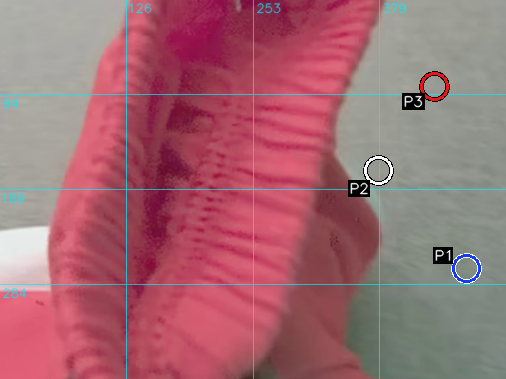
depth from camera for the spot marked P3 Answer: 21.8 cm
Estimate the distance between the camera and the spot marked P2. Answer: 20.0 cm
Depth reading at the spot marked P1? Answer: 17.5 cm
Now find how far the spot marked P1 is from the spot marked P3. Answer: 7.1 cm
